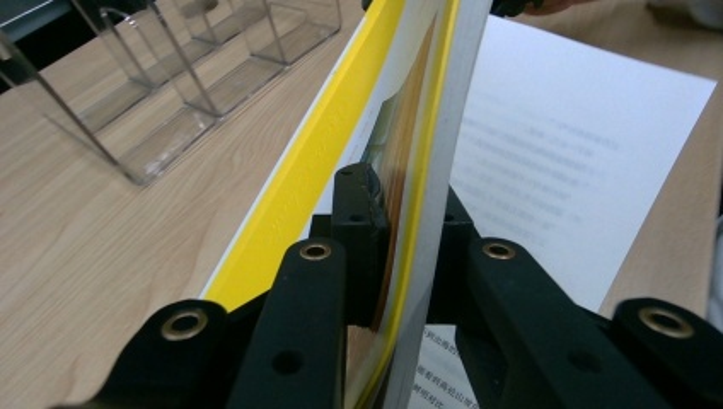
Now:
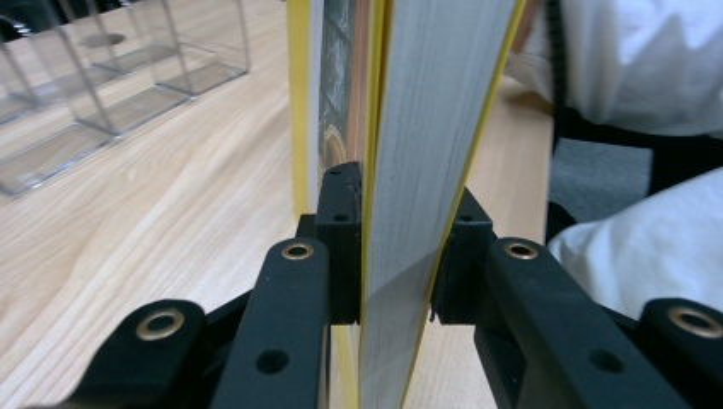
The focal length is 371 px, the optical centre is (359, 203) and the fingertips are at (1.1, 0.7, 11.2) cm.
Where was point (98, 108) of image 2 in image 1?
[199, 89]
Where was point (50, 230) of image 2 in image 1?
[175, 220]
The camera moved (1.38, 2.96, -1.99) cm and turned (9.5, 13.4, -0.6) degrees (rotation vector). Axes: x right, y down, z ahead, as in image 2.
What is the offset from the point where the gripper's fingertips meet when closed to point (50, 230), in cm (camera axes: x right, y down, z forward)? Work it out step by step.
In image 1: (175, 220)
Lens distortion: small
Corrected for the turn = (175, 220) rotated by (-9.5, -13.4, 0.6) degrees = (43, 288)
Parallax in y = 288 - 230 = 58 px
Pixels from centre = 288 - 203 = 85 px
Depth = (focal length * move down - pixels from centre * move ahead) / parallax = (371 * 2.96 - 85 * (-1.99)) / 58 = (1098.16 - (-169.15)) / 58 = 1267.31 / 58 = 21.9 cm
Right of the camera ≈ -18.5 cm
Down from the camera ≈ 1.6 cm
From the fingertips = (right, down, depth) - fingertips = (-18.5, 1.6, 21.9) - (1.1, 0.7, 11.2) = (-19.6, 0.9, 10.7) cm
Would closing now pinch that exact spot? no
